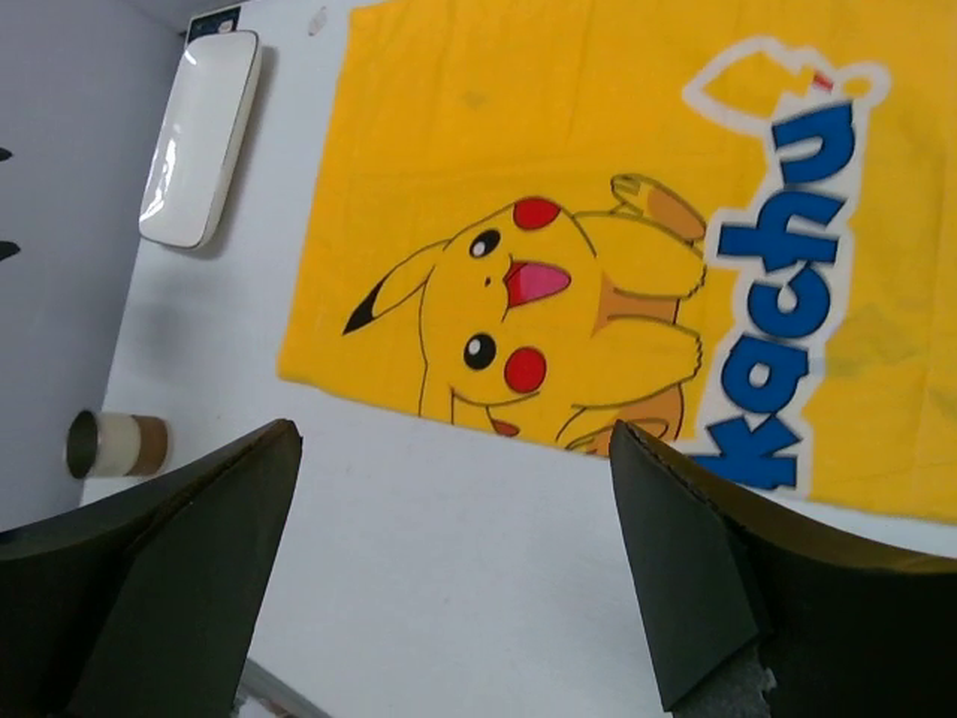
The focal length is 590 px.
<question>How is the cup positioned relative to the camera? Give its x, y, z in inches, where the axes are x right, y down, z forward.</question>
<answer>(-15.2, 3.2, 23.9)</answer>
